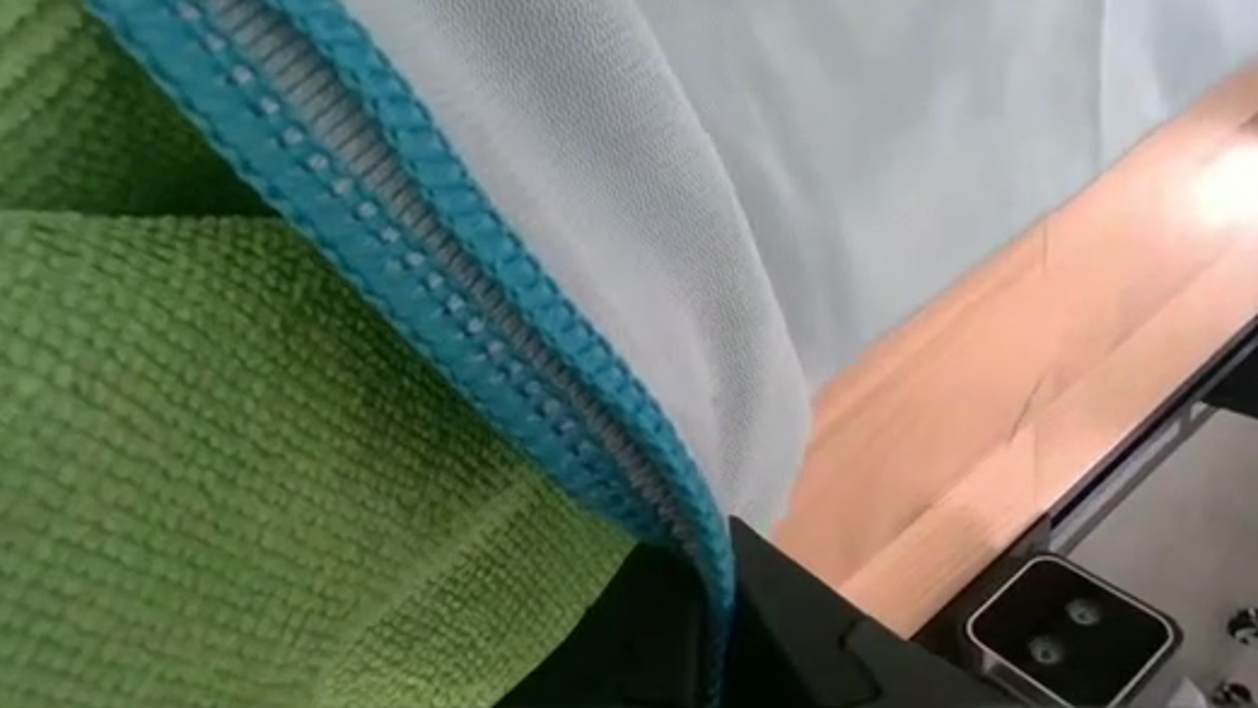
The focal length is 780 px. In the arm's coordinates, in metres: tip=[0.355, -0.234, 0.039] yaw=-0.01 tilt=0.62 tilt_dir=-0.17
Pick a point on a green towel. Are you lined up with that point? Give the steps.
Green towel: at (196, 513)
Going straight down, the gripper lands at: (610, 489)
Error right in the image ≈ -0.057 m
Error up in the image ≈ 0.017 m (measured parallel to the ground, though from here the point appears below the landing spot)
Image right, in the arm's axes = (cos(yaw), sin(yaw)) = (cos(-0.01), sin(-0.01)) = (1.000, -0.010)
Image up, in the arm's axes = (-sin(yaw), cos(yaw)) = (0.010, 1.000)
Move = error right × image right + error up × image up = -0.057 × (1.000, -0.010) + 0.017 × (0.010, 1.000) = (-0.057, 0.018) m
Goal = tip + move = (0.355, -0.234) + (-0.057, 0.018) = (0.298, -0.216) m
Distance to move = √((-0.057)² + 0.018²) = 0.060 m
Lined up (within 0.02 m)? 0.060 ≥ 0.02, so no
